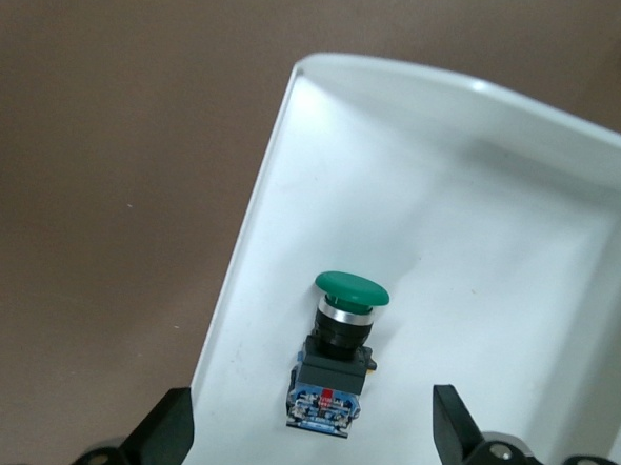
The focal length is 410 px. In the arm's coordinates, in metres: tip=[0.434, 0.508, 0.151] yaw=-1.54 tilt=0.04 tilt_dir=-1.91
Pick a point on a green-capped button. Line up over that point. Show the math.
Green-capped button: pixel (339, 347)
Where the gripper would land: (313, 354)
Gap right in the picture ~ 0.013 m
Gap up in the picture ~ 0.003 m
Picture right, in the arm's axes = (cos(yaw), sin(yaw)) = (cos(-1.54), sin(-1.54)) = (0.031, -1.000)
Picture up, in the arm's axes = (-sin(yaw), cos(yaw)) = (1.000, 0.031)
Move = gap right * picture right + gap up * picture up = 0.013 * (0.031, -1.000) + 0.003 * (1.000, 0.031) = (0.003, -0.013) m
Target = tip + move = (0.434, 0.508) + (0.003, -0.013) = (0.437, 0.495) m
Distance to move = sqrt(0.003**2 + (-0.013)**2) = 0.013 m
Lined up to begin with (within 0.02 m)? 0.013 < 0.02, so yes
